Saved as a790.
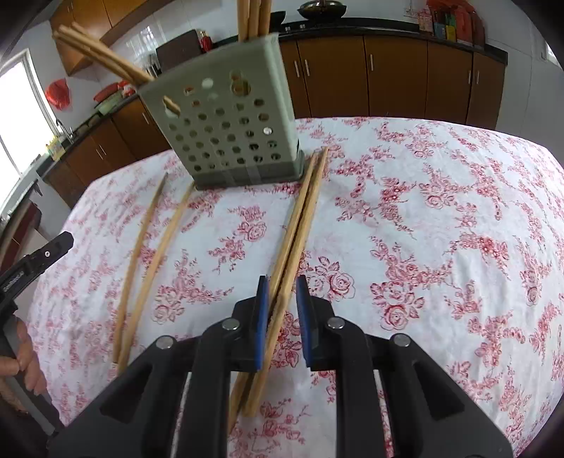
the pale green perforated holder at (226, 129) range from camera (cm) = 17.4
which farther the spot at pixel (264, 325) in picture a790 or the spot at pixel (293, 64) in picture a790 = spot at pixel (293, 64) in picture a790
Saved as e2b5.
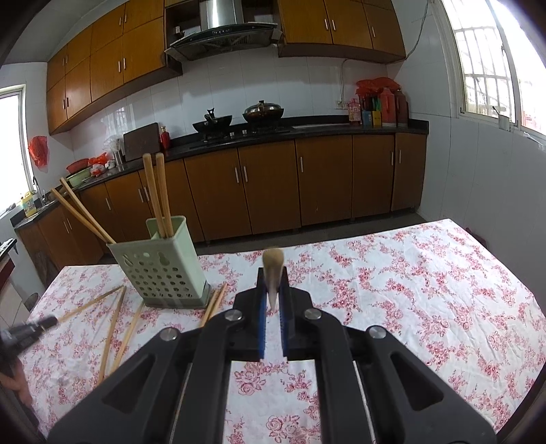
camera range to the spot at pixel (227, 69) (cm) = 144.3
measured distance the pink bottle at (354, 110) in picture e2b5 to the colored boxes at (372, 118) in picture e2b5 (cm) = 18.0
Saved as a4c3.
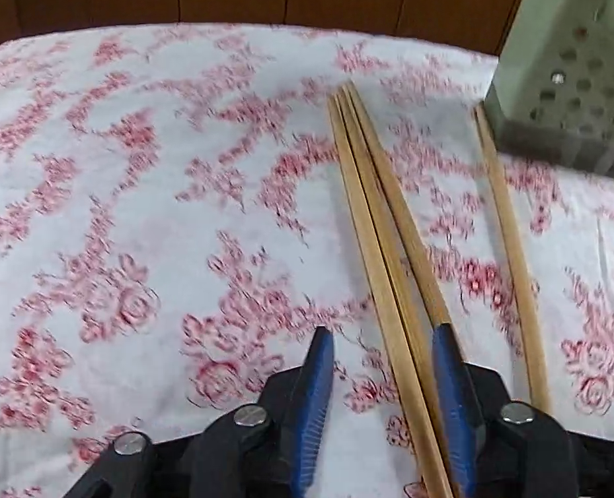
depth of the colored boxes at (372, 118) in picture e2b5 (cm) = 153.2
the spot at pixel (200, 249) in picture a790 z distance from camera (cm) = 18.5
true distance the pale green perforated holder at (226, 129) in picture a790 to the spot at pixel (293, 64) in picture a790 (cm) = 114.5
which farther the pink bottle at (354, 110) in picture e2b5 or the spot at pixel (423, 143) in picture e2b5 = pink bottle at (354, 110) in picture e2b5
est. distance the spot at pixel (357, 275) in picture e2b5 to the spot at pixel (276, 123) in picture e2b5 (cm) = 141.5
